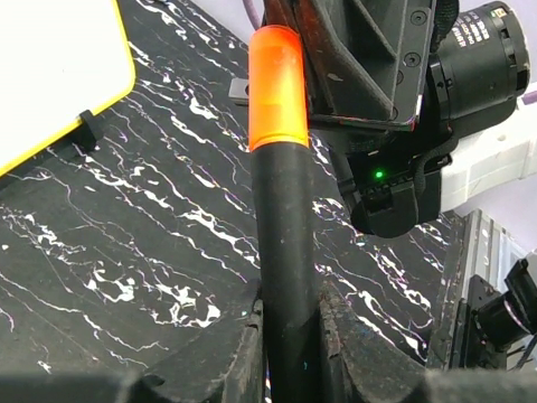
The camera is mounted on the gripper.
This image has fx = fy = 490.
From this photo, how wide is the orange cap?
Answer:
~15 mm.
